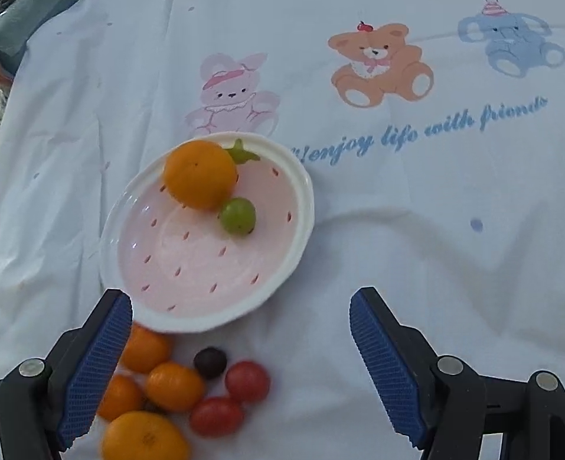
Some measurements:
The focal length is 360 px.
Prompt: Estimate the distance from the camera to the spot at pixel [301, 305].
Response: 25.5 cm

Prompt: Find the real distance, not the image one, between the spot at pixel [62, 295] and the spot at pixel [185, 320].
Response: 14.9 cm

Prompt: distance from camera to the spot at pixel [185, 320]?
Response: 25.9 cm

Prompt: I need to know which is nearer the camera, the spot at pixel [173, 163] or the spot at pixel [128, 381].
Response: the spot at pixel [128, 381]

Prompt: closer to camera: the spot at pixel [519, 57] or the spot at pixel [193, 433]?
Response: the spot at pixel [193, 433]

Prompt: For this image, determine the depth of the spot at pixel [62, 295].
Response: 30.6 cm

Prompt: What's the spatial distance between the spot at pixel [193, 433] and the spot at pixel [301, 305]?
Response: 12.4 cm

